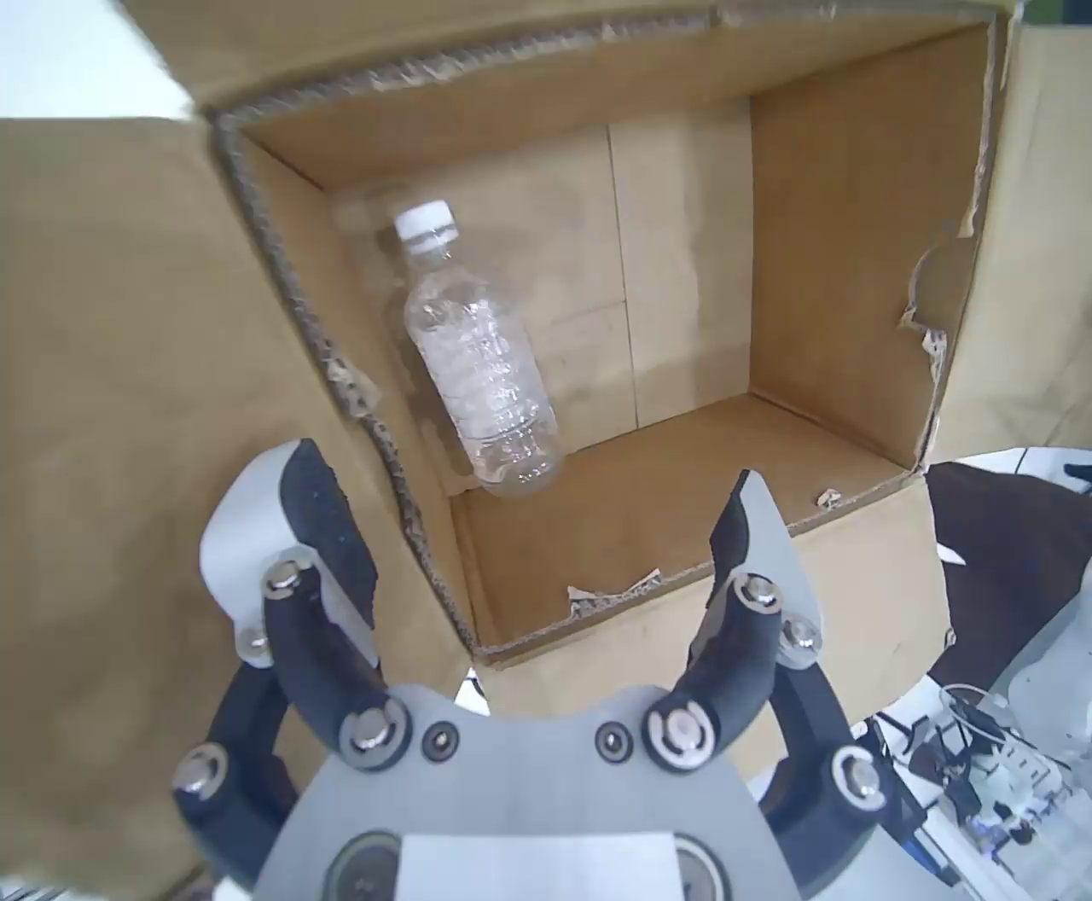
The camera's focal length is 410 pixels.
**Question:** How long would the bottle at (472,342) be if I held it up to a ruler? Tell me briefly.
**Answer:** The longest visible dimension of the bottle at (472,342) is 18.2 cm.

